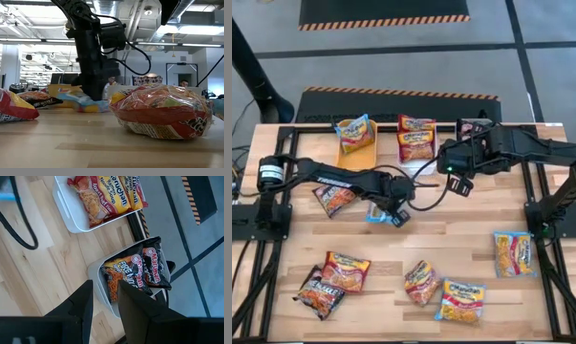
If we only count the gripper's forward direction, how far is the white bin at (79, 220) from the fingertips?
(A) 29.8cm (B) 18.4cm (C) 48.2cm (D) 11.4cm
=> A
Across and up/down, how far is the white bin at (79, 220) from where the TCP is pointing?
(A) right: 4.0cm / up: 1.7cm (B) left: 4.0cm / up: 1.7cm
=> B
